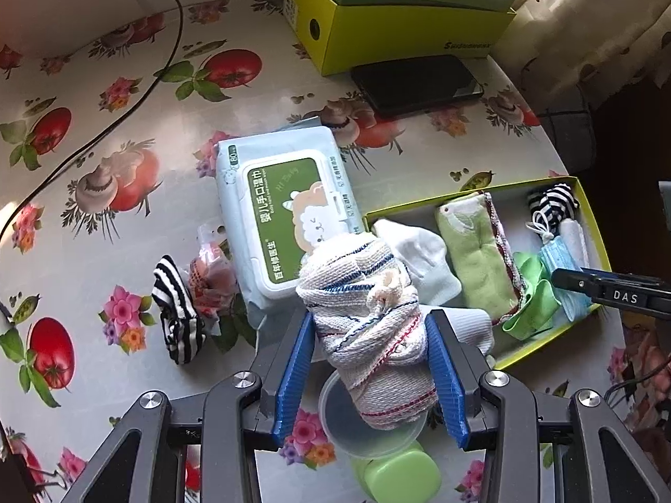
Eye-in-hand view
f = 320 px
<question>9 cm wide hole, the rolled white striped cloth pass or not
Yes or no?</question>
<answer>yes</answer>
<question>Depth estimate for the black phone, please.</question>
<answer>The depth is 34.0 cm.</answer>
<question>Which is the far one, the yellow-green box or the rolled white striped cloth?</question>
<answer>The yellow-green box, I'd say.</answer>
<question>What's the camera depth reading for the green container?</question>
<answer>It's about 16.5 cm away.</answer>
